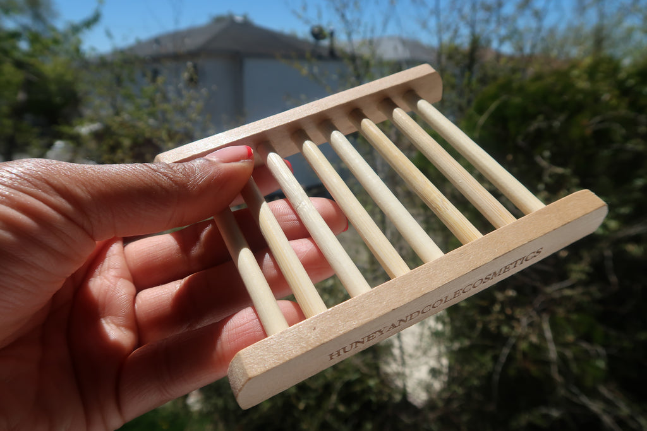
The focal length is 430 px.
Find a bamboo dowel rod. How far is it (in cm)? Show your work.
Location: (315, 223)
Opposite edges: (262, 144), (361, 293)
Size in the image = √((361 − 262)² + (293 − 144)²) = 179 px
Real size ≈ 5.2 cm
Depth = focal length × real size / size in the image = 430 × 5.2 / 179 = 12.5 cm
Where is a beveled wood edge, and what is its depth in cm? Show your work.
Location: (409, 298)
Opposite edges: (233, 386), (603, 203)
Size in the image = √((603 − 233)² + (386 − 203)²) = 413 px
Real size ≈ 10.7 cm
Depth = focal length × real size / size in the image = 430 × 10.7 / 413 = 11.1 cm
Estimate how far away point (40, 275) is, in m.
0.134
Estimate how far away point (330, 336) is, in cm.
10.4
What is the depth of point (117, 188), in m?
0.134
